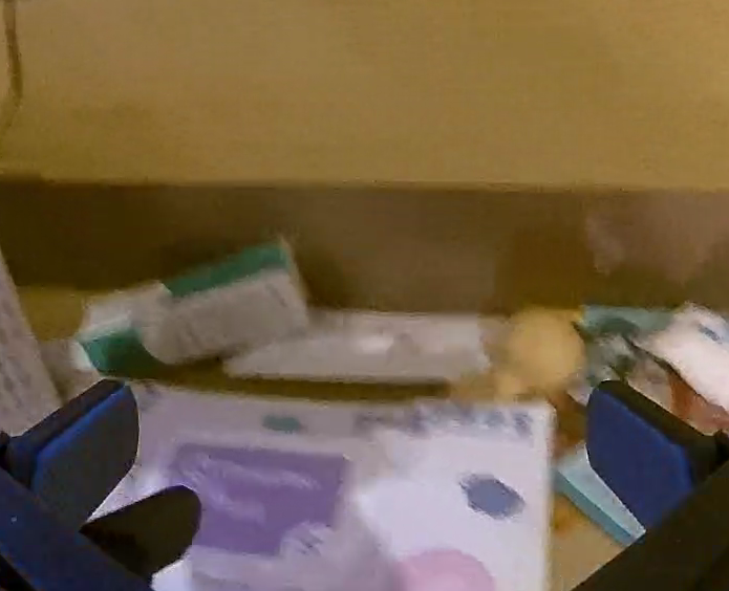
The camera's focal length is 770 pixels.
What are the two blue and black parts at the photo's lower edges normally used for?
They look like gripper fingers, which are used for grasping and holding objects.
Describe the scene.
A blurry close view shows a cluttered surface with boxes, packets and other small items in front of a plain backdrop. A large, mostly pale package with printed patches lies in front, between two dark gripper fingers. Behind it are a tilted carton, a flat pale item and a rounded object.
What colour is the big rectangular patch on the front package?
It is purple.
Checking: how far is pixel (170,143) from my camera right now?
Its depth is about 39.2 cm.
